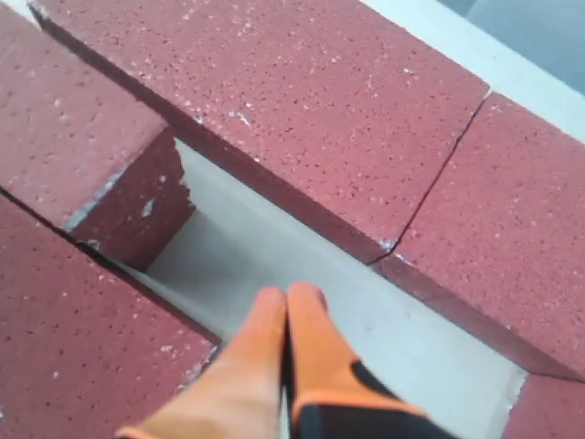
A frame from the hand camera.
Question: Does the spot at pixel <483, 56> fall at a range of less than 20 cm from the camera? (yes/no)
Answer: No

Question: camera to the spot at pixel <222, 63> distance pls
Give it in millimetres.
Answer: ~241 mm

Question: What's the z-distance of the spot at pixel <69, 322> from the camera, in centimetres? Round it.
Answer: ~20 cm

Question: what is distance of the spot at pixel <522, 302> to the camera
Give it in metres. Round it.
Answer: ~0.22 m

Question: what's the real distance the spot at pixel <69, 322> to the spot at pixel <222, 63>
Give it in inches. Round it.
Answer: ~6 in

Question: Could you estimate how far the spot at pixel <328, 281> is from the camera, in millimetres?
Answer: ~265 mm

